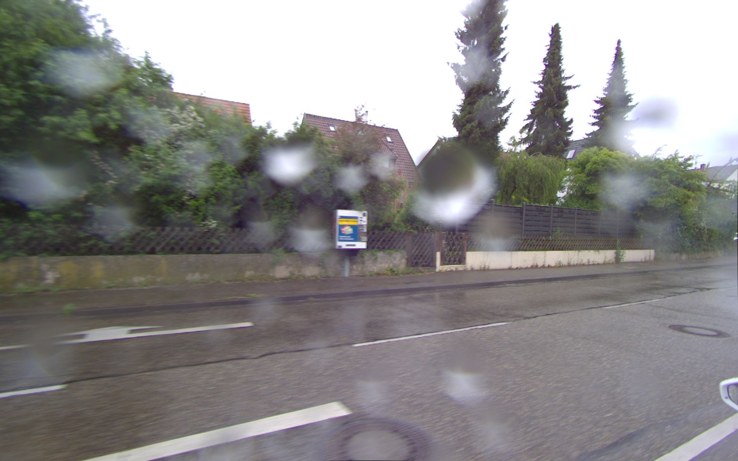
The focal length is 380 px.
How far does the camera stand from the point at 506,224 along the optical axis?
15.4 metres

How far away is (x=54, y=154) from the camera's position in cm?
781

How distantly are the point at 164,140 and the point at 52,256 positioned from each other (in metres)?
3.20

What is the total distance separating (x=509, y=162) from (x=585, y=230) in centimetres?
514

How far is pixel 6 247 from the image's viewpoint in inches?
287

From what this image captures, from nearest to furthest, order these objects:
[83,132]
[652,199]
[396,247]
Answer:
1. [83,132]
2. [396,247]
3. [652,199]

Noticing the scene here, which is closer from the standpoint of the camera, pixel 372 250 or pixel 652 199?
pixel 372 250

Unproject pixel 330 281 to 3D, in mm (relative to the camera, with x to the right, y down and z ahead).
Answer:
(-1124, 1248, 10293)

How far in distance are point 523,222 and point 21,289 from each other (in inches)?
625

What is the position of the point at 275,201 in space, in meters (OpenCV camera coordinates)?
(-2.64, -0.84, 10.37)

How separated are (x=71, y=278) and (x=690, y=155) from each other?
84.9ft

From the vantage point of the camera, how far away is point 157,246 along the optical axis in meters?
8.50

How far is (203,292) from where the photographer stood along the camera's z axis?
8299mm

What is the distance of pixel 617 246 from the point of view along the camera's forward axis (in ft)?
61.4

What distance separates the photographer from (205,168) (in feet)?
29.6

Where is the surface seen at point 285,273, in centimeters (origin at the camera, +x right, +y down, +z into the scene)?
(-228, 102, 994)

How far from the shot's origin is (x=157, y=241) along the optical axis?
27.8ft

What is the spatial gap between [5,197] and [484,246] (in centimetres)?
1301

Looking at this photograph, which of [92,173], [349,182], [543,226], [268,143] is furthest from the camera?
[543,226]

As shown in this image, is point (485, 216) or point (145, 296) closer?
point (145, 296)

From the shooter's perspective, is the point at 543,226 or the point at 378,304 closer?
the point at 378,304

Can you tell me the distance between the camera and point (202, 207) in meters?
9.13

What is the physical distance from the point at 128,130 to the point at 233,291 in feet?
13.6
